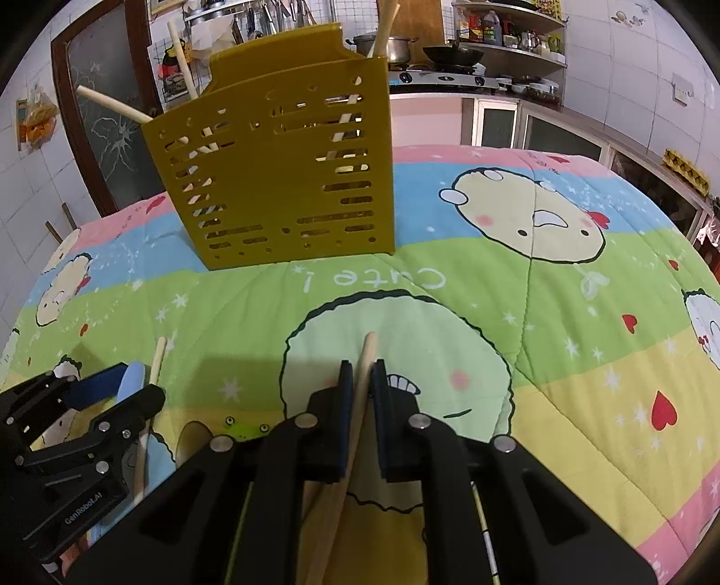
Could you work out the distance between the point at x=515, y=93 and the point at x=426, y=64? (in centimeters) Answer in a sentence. Measured point to point, the point at x=515, y=93 and the point at x=426, y=64 are 55.2 centimeters apart.
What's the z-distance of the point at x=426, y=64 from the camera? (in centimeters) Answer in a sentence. Looking through the camera, the point at x=426, y=64 is about 105.1 centimeters away.
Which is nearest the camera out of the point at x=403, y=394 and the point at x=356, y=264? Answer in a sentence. Depth-wise, of the point at x=403, y=394 and the point at x=356, y=264, the nearer is the point at x=403, y=394.
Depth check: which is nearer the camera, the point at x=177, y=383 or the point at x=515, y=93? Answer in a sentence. Of the point at x=177, y=383 and the point at x=515, y=93, nearest the camera position is the point at x=177, y=383.
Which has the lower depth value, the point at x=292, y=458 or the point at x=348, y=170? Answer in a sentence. Depth-wise, of the point at x=292, y=458 and the point at x=348, y=170, the nearer is the point at x=292, y=458.
